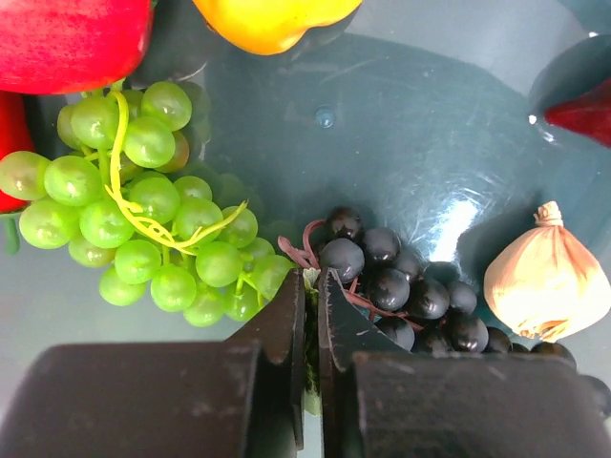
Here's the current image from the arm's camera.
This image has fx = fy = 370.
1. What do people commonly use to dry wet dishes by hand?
A dish towel
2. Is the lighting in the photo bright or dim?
The lighting is bright, with shiny reflections on the surface.
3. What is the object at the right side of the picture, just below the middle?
It is a pale, peach-beige bulb with a pinched top, resembling a garlic or onion.
4. The glossy red fruit @ [67, 38] vs the point @ [430, 144], which is nearer the lens?
glossy red fruit
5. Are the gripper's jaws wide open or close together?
The jaws are close together, with their tips nearly touching.
